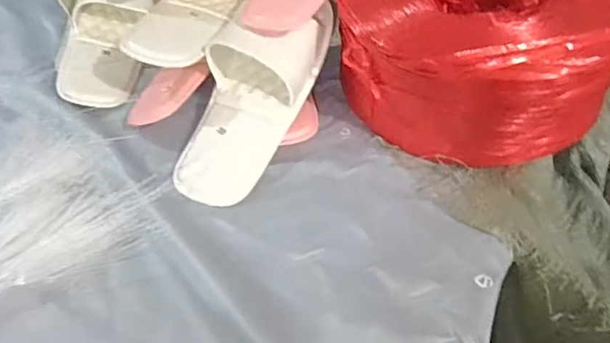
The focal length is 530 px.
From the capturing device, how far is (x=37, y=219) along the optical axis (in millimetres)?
492

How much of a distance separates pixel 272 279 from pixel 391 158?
0.553 ft

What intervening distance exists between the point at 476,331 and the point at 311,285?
0.446ft

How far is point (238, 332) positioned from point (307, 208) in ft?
0.42

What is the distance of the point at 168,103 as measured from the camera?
55.2 cm

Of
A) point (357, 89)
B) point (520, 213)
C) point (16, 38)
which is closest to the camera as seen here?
point (520, 213)

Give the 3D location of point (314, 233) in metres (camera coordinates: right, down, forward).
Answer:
(0.010, 0.055, 0.487)

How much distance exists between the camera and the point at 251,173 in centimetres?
51.9

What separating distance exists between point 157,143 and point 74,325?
0.20 metres

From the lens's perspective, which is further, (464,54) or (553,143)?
(553,143)

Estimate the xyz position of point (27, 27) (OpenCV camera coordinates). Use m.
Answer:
(-0.363, -0.191, 0.712)

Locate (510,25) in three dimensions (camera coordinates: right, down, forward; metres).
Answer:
(0.190, -0.135, 0.473)

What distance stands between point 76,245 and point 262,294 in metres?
0.17

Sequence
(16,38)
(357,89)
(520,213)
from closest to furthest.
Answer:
(520,213), (357,89), (16,38)

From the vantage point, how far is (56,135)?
0.56 meters

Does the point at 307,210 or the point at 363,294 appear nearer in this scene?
the point at 363,294

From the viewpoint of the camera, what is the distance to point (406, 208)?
19.49 inches

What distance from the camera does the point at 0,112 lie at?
0.59m

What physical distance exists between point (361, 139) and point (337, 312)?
0.18 m

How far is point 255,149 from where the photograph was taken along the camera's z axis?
528mm

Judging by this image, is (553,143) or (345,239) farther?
(553,143)

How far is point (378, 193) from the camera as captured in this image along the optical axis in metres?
0.51

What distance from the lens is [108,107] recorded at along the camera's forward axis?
23.33 inches
